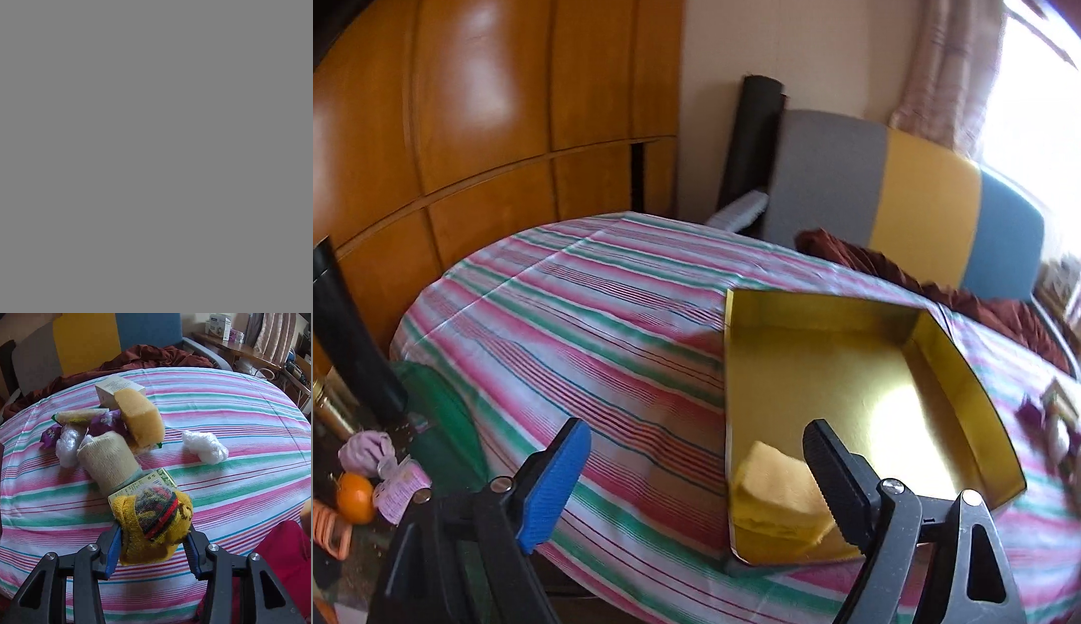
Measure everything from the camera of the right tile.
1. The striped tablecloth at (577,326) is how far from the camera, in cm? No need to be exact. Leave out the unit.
35
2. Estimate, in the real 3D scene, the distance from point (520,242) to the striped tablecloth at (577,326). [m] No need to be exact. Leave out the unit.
0.37
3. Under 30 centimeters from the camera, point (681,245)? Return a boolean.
False
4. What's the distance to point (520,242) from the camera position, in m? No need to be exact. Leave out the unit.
0.57
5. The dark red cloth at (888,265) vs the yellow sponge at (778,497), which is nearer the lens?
yellow sponge
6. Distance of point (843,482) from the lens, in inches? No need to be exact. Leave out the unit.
3
